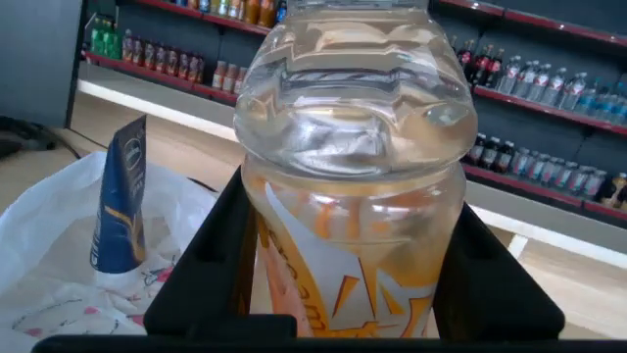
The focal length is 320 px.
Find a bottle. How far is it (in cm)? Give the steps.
Position in the image: (541, 81)
Edges: (532, 100), (549, 64)
Apparent size = sqrt((549 - 532)^2 + (100 - 64)^2) = 40 px
Physical size ≈ 19.1 cm
Distance = focal length * physical size / apparent size = 320 * 19.1 / 40 = 152.8 cm
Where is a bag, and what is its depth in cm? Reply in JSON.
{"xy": [55, 299], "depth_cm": 33.9}
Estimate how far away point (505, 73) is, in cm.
159.3
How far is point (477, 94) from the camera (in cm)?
162.8
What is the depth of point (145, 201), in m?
0.402
